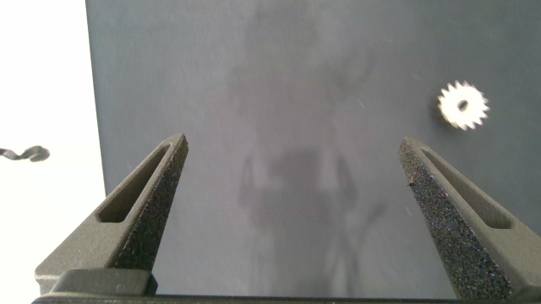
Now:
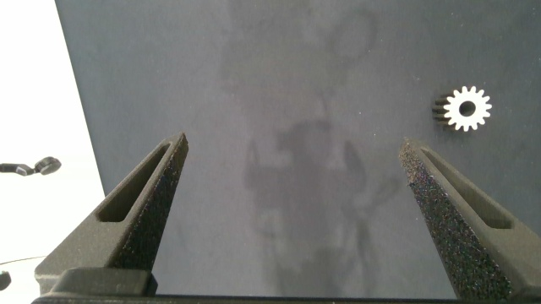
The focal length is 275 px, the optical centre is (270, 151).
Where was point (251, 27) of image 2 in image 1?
[264, 19]
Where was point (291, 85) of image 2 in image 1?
[297, 76]
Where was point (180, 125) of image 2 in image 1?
[186, 107]
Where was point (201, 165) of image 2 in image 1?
[203, 148]
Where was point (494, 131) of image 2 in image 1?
[491, 132]
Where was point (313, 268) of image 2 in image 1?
[306, 260]
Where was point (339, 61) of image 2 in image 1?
[344, 56]
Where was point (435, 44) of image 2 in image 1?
[435, 47]
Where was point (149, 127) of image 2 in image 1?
[155, 107]
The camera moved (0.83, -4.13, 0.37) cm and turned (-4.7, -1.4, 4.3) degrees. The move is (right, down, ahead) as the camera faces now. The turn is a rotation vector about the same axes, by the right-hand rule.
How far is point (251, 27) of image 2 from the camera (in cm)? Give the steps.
Same point in image 1: (264, 19)
Lens distortion: small
Without the rotation = (264, 19) rotated by (4.7, 1.4, -4.3) degrees = (259, -9)
Parallax in y = -9 - 27 = -36 px
Pixels from centre = -9 - 151 = -160 px
Depth = (focal length * move down - pixels from centre * move ahead) / parallax = (275 * (-4.13) - (-160) * 0.37) / (-36) = (-1135.75 - (-59.2)) / (-36) = -1076.55 / (-36) = 29.9 cm
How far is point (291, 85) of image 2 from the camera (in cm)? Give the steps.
Same point in image 1: (297, 76)
Lens distortion: small
Without the rotation = (297, 76) rotated by (4.7, 1.4, -4.3) degrees = (298, 49)
Parallax in y = 49 - 85 = -36 px
Pixels from centre = 49 - 151 = -102 px
Depth = (focal length * move down - pixels from centre * move ahead) / parallax = (275 * (-4.13) - (-102) * 0.37) / (-36) = (-1135.75 - (-37.74)) / (-36) = -1098.01 / (-36) = 30.5 cm
